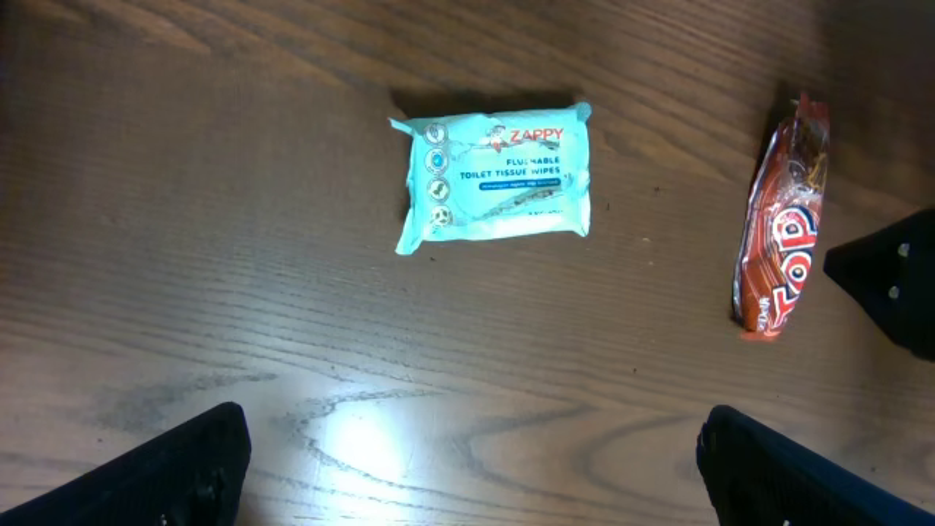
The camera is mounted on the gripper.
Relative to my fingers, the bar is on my right.
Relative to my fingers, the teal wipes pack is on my right.
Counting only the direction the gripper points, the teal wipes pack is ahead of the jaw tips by 7.8 inches.
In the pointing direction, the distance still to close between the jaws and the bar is 9.7 inches.
